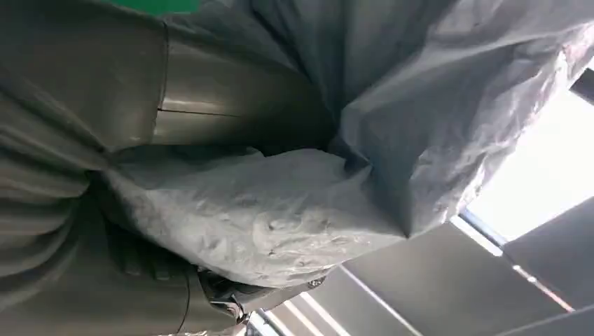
Prompt: Need depth of the point at [539, 161] from the camera. (in metres)
Response: The point at [539, 161] sits about 1.93 m away.

Prompt: how far the point at [563, 175] from the point at [539, 161]
(in metres)
Response: 0.15 m

Prompt: I want to know how far the point at [563, 175] is from the camera. (in metres)
Response: Its depth is about 1.88 m.

